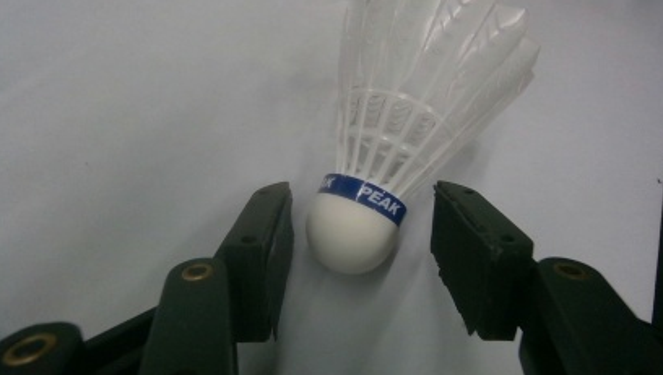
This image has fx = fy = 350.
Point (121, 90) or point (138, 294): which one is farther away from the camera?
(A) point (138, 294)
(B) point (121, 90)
B
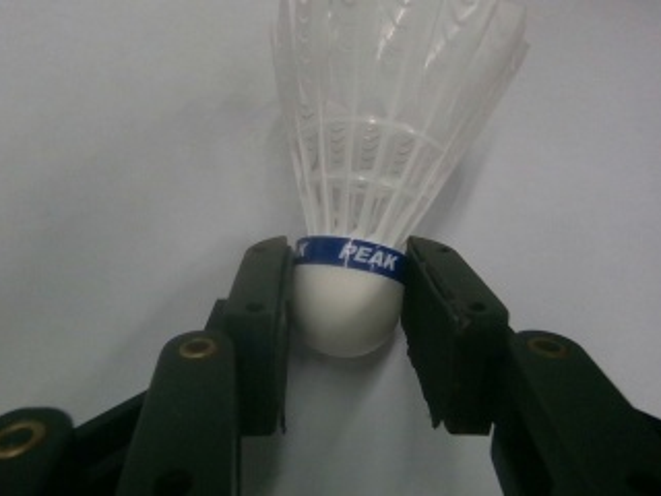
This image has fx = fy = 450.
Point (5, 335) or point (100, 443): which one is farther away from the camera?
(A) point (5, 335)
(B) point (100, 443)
A
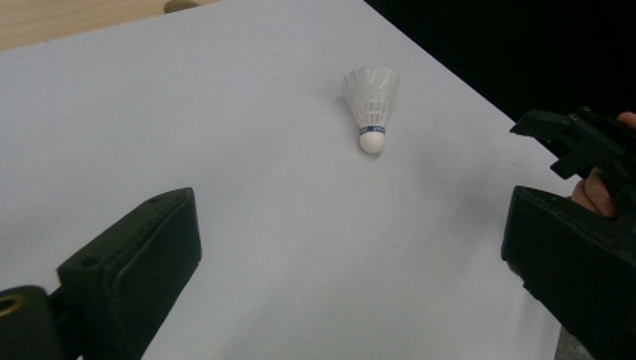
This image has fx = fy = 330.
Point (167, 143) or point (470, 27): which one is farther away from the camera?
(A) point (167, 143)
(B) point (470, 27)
B
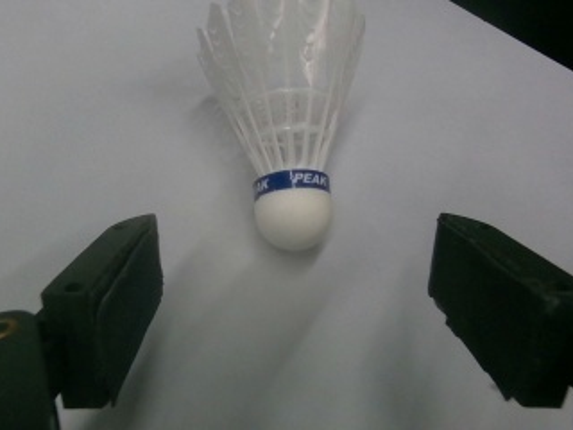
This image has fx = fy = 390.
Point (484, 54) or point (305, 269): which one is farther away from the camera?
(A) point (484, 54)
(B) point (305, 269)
A
